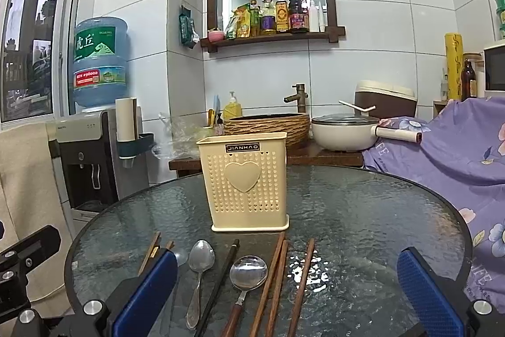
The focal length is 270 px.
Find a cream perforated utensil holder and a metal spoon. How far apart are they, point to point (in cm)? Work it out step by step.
Cream perforated utensil holder: pixel (247, 185), depth ≈ 43.6 cm
Metal spoon: pixel (198, 279), depth ≈ 31.9 cm
Difference in the image plane ≈ 12.5 cm
Depth difference = 43.6 − 31.9 = 11.7 cm
Total distance = √(difference in the image plane² + depth difference²) = √(12.5² + 11.7²) = 17.1 cm
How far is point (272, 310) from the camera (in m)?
0.263
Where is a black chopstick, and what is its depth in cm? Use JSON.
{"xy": [213, 296], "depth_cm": 28.8}
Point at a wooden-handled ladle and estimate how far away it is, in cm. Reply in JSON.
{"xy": [228, 333], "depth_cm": 22.9}
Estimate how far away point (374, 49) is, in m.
1.320
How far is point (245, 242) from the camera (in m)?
0.421
